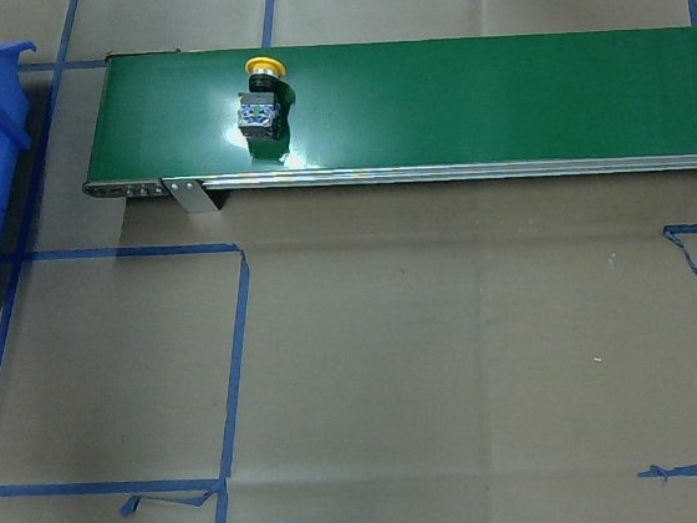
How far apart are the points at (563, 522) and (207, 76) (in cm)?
56.7
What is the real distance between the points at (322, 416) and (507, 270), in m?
0.228
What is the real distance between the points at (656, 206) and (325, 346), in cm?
36.3
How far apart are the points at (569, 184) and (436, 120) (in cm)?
15.5
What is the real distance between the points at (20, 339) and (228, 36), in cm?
40.1
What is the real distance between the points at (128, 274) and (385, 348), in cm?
28.2
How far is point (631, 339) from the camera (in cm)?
83.2
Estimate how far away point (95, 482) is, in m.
0.804
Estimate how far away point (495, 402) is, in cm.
81.4
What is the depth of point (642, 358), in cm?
82.7
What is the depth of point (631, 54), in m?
0.882
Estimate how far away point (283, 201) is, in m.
0.912
